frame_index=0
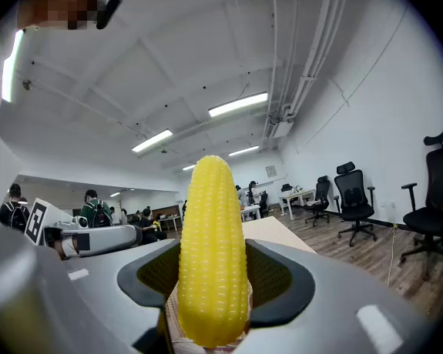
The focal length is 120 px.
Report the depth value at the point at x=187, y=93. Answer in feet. approx. 7.5 feet
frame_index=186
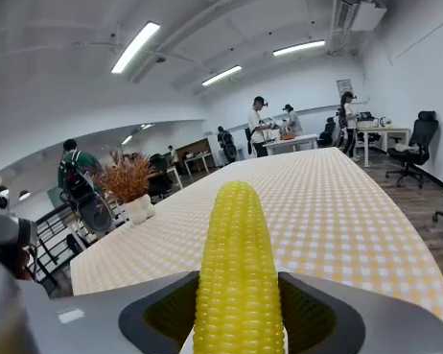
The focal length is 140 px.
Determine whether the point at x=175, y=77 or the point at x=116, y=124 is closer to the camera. the point at x=116, y=124
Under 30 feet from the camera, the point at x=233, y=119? yes
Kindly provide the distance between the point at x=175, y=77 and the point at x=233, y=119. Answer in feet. approx. 7.6 feet
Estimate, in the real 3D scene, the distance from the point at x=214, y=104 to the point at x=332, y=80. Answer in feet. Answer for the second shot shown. approx. 13.1 feet
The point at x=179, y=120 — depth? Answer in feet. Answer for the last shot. approx. 14.6 feet
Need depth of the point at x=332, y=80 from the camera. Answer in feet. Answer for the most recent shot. approx. 10.5 feet
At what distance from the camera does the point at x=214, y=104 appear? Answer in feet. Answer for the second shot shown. approx. 17.4 feet
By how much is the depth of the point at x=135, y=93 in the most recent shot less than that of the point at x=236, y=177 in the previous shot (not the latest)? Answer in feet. 7.5 feet
